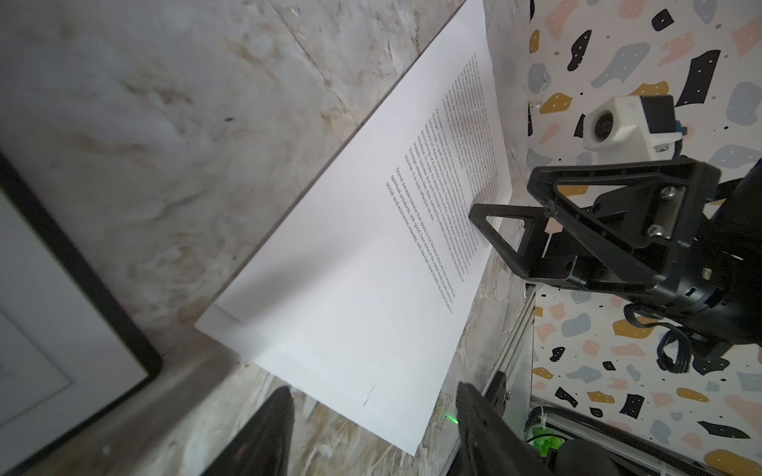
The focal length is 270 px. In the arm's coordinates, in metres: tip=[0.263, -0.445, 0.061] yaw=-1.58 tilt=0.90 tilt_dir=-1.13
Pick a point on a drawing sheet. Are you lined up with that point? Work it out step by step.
Drawing sheet: at (345, 306)
Where the gripper would land if lowered vertically: (296, 358)
Offset right in the picture ≈ 0.031 m
Offset up in the picture ≈ 0.016 m
Picture right, in the arm's axes = (cos(yaw), sin(yaw)) = (cos(-1.58), sin(-1.58)) = (-0.009, -1.000)
Picture up, in the arm's axes = (-sin(yaw), cos(yaw)) = (1.000, -0.009)
Move = offset right × picture right + offset up × picture up = 0.031 × (-0.009, -1.000) + 0.016 × (1.000, -0.009) = (0.016, -0.031) m
Goal = tip + move = (0.263, -0.445) + (0.016, -0.031) = (0.279, -0.476) m
Distance to move = √(0.016² + (-0.031)²) = 0.035 m
Lined up (within 0.02 m)? 0.035 ≥ 0.02, so no
